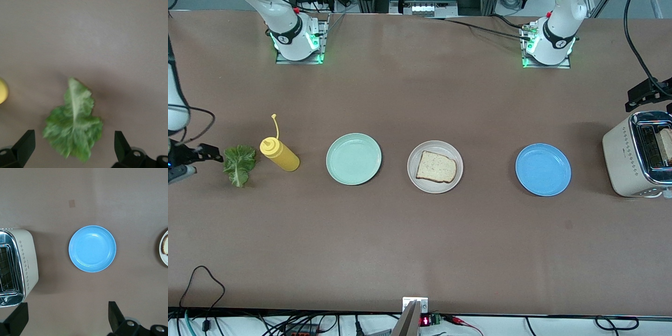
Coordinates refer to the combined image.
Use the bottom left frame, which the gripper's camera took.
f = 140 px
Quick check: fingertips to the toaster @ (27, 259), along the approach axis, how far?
around 12.1 in
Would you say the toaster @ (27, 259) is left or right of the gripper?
left
